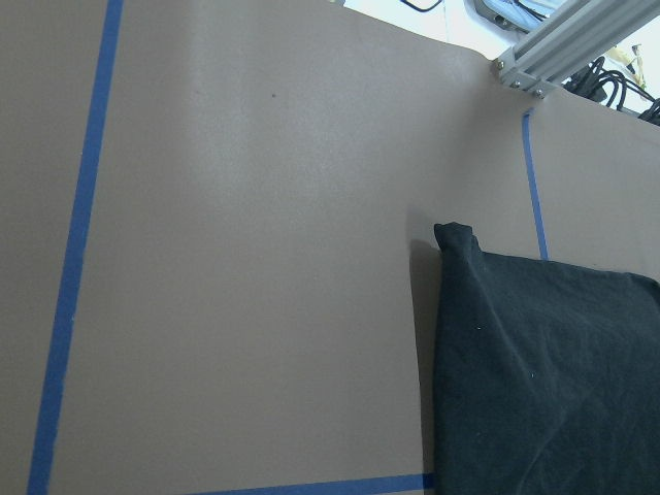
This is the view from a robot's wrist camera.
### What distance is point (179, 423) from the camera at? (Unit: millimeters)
Roughly 281 mm

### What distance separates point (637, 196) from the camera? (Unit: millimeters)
Roughly 566 mm

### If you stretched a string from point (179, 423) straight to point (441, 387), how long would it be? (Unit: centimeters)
Roughly 18.5 cm

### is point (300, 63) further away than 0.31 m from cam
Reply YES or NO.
YES

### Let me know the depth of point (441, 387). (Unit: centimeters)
Roughly 35.4 cm

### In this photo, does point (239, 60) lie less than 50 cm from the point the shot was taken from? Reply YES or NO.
YES

